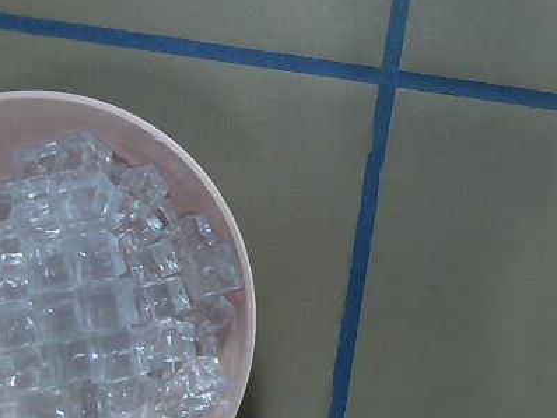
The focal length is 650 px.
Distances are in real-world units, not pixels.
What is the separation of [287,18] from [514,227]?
18.1 cm

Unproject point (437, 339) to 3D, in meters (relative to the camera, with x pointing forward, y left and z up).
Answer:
(0.362, -0.091, -0.075)

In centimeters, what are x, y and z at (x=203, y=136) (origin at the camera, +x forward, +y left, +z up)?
(38.8, 4.4, 4.3)

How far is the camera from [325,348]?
1.207ft

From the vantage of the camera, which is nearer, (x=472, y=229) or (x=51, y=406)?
(x=51, y=406)

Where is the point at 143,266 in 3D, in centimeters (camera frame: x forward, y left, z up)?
(33.2, 6.8, -2.9)

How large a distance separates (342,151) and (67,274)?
6.44 inches

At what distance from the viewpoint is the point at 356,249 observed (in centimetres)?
37.2

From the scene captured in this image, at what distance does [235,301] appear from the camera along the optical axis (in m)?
0.323

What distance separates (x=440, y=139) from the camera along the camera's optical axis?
0.374m

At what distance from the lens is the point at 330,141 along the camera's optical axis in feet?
1.248

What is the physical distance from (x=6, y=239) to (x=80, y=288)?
0.047 meters

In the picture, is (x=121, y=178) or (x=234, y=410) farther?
(x=121, y=178)

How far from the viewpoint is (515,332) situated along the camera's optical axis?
358mm

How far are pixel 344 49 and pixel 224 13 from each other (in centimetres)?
7.5

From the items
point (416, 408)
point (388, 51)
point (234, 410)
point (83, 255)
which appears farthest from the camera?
point (388, 51)

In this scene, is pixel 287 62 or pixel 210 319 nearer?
pixel 210 319

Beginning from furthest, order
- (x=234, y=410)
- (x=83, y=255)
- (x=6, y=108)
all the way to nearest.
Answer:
1. (x=83, y=255)
2. (x=6, y=108)
3. (x=234, y=410)

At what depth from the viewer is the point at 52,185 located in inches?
13.14

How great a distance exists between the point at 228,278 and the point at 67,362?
0.293ft

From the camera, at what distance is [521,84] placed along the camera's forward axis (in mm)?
372

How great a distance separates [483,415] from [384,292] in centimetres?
9.0

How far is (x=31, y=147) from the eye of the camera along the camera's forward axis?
33.7 centimetres
